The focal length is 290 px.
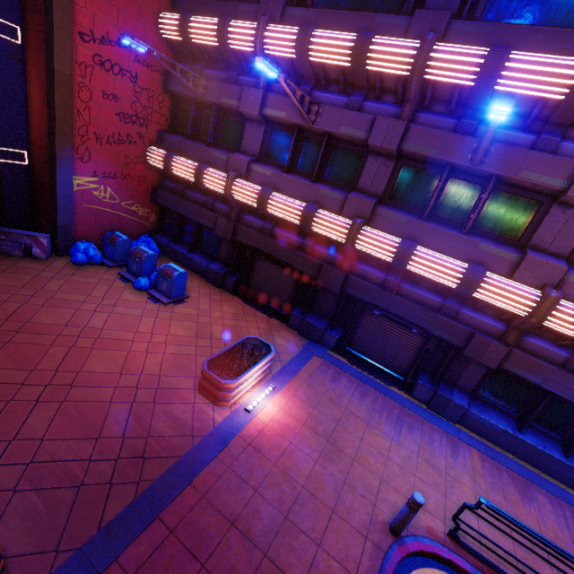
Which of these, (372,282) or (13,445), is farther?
(372,282)

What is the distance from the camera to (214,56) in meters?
10.9

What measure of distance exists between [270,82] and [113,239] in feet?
27.7

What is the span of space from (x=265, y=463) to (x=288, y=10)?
1273cm

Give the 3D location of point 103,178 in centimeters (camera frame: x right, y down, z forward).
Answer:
(-735, -437, 1151)

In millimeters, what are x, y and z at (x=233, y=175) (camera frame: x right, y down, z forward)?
(-1958, -4097, 10531)

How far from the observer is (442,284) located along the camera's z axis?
27.0ft

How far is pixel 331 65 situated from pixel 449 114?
370cm

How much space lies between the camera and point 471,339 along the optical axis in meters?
8.38

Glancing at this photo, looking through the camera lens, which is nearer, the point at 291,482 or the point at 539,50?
the point at 291,482

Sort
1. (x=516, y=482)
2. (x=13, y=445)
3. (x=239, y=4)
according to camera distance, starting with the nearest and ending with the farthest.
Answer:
(x=13, y=445), (x=516, y=482), (x=239, y=4)

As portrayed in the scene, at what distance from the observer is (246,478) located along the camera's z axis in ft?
18.7

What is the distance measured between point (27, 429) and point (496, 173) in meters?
11.8

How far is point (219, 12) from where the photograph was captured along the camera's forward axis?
33.1ft

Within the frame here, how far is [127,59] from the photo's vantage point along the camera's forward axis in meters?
10.5

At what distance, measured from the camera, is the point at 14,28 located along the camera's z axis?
30.6 ft

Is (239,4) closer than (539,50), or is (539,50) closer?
(539,50)

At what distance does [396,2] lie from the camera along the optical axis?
26.8 ft

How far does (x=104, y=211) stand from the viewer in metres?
12.1

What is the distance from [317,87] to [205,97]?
451 cm

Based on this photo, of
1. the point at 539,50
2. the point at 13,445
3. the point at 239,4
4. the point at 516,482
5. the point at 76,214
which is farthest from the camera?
the point at 76,214

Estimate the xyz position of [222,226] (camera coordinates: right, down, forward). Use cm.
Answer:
(-265, -250, 1186)

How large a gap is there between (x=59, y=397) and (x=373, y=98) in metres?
11.3
